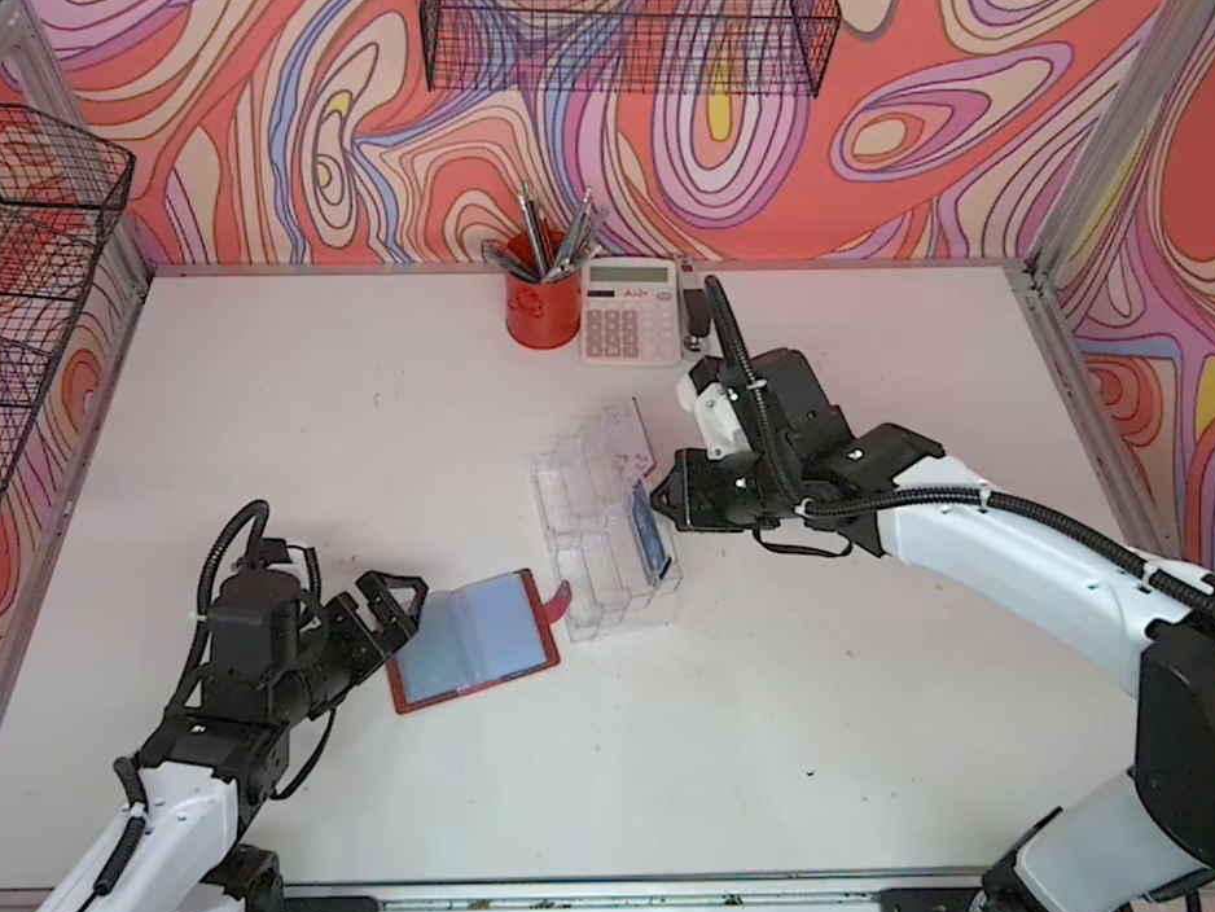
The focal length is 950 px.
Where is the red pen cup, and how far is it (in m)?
(540, 315), 1.115 m
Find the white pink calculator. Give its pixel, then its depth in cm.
(631, 305), 117.7 cm
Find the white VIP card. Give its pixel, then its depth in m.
(600, 417), 0.977 m
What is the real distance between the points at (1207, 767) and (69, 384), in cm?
111.1
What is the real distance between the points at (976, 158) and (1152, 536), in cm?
48.1
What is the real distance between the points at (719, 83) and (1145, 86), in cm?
47.3
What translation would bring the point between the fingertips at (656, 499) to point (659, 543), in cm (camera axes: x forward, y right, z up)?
-1.6, 0.2, -3.7
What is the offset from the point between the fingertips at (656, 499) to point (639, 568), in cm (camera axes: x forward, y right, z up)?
2.6, -1.3, -6.9
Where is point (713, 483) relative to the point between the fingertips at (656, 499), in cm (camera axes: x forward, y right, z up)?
-10.3, 3.5, 2.8
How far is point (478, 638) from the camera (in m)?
0.909
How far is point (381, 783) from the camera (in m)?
0.848
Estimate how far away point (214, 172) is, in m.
1.160
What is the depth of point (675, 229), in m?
1.259
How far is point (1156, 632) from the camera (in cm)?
46.5
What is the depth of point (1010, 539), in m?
0.541
